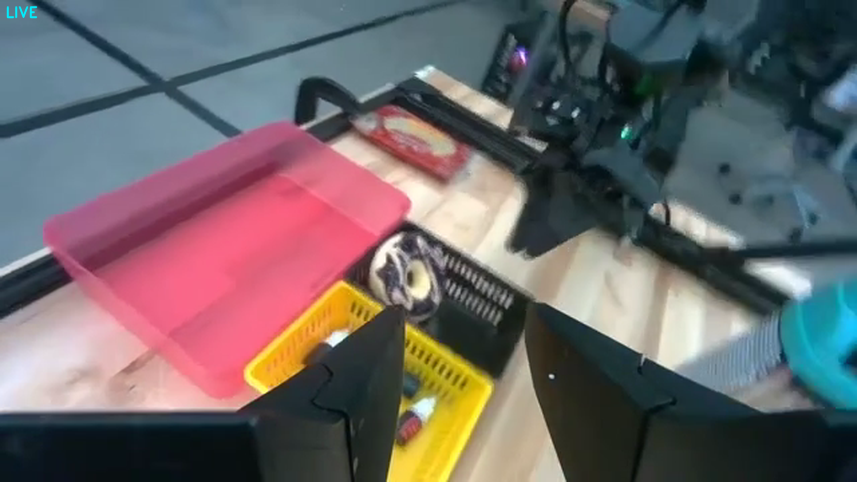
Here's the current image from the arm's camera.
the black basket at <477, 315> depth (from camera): 0.454m
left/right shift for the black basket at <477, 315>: right: 0.036m
